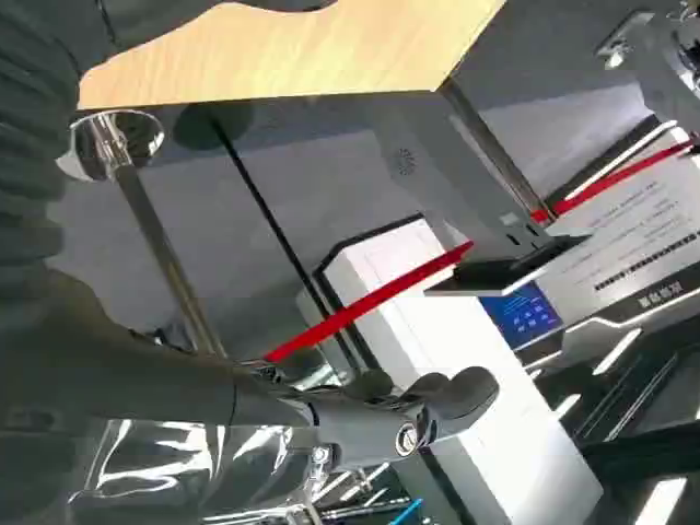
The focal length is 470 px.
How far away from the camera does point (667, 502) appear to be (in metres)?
2.72

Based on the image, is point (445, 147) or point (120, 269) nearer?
point (445, 147)

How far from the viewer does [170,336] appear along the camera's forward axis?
11.187 feet

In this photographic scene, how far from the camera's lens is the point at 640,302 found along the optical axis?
714.5 cm

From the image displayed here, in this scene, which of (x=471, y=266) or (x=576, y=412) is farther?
(x=576, y=412)

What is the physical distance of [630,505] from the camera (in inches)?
133.17

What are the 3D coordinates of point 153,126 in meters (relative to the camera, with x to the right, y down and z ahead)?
(-0.615, -0.429, 1.530)

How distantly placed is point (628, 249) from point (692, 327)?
1.43m

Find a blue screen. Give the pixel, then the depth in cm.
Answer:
[525,313], 807.6 cm

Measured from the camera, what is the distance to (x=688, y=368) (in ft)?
18.32

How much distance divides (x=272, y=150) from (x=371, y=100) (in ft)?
2.21

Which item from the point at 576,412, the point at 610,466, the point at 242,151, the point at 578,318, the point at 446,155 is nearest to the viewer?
the point at 446,155

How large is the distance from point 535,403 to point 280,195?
2727 mm

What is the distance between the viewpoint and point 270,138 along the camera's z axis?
6.524 ft

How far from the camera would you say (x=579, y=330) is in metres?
7.82

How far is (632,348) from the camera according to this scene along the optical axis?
23.029 feet

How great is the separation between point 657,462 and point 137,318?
12.935 feet

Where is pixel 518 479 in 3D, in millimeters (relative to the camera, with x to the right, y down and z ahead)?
(1237, 1591, 3351)
